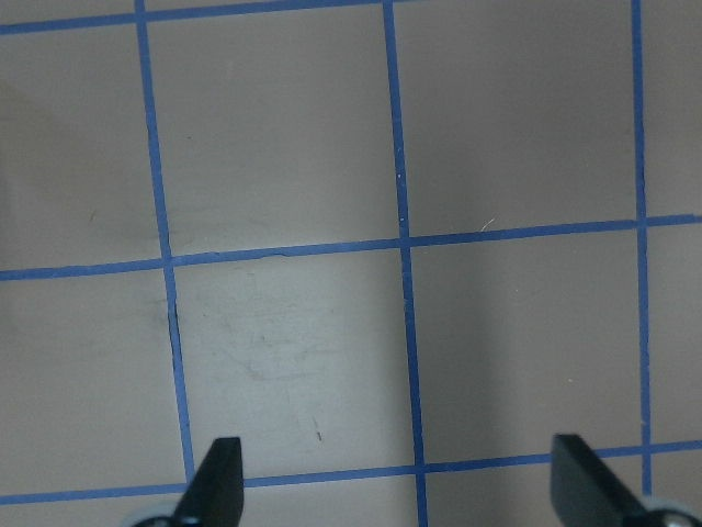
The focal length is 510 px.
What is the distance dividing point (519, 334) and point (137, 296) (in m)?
0.39

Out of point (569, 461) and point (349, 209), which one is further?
point (349, 209)

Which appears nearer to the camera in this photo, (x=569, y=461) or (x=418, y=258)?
(x=569, y=461)

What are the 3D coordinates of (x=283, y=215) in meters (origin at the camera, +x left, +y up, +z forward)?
(0.073, 0.047, 0.512)

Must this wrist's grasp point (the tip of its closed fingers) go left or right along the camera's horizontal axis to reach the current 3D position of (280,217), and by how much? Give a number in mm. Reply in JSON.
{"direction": "left", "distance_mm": 88}

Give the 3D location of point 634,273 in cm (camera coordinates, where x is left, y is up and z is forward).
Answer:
(-28.6, -1.2, 52.0)

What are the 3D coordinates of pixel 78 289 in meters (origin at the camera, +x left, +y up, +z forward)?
(0.282, -0.027, 0.516)

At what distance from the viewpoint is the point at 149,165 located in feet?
1.66

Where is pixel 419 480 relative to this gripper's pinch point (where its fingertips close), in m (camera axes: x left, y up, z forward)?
(-0.056, -0.172, 0.377)

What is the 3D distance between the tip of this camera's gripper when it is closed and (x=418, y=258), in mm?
365

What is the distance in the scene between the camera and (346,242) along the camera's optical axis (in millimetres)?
515

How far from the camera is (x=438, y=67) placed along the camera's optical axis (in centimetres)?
50.1

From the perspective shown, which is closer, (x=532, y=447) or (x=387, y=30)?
(x=387, y=30)

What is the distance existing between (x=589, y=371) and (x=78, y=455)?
21.33 inches

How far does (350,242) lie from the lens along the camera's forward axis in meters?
0.52

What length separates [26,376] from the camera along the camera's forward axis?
1.716ft

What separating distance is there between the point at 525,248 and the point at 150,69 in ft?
1.36

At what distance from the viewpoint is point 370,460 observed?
53.5 centimetres

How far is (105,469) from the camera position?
0.53 m

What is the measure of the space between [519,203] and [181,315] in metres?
0.36

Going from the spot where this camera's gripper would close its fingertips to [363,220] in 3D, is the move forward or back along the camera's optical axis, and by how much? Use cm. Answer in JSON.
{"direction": "forward", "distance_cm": 35.2}

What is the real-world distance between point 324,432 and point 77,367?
0.865 feet

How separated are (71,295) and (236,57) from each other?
292 mm

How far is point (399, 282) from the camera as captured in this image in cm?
51.9

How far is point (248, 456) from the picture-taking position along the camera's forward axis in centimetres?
53.3
